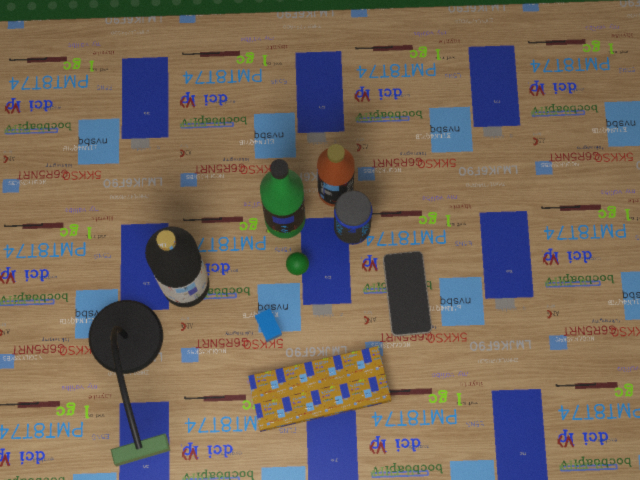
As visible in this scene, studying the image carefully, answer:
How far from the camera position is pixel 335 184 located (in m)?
2.376

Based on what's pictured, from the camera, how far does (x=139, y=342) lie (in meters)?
2.422

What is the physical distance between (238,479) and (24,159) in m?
0.730

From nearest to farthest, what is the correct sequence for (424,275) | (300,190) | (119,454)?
(119,454) < (300,190) < (424,275)

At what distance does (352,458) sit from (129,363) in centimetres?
43.6

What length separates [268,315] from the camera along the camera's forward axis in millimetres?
2432

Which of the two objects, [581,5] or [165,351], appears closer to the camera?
[165,351]

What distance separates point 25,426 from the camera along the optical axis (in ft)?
7.876

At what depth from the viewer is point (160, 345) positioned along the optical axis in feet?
7.952

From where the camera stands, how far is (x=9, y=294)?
246.6 cm

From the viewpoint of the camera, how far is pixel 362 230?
2.404 m

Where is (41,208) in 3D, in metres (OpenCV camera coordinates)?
(-0.523, -0.059, 2.510)

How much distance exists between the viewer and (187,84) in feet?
8.448

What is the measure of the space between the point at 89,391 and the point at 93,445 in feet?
0.321

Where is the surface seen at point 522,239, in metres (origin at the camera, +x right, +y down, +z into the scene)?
(0.377, -0.001, 2.487)

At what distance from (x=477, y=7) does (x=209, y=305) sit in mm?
785

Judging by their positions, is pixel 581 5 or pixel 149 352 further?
pixel 581 5
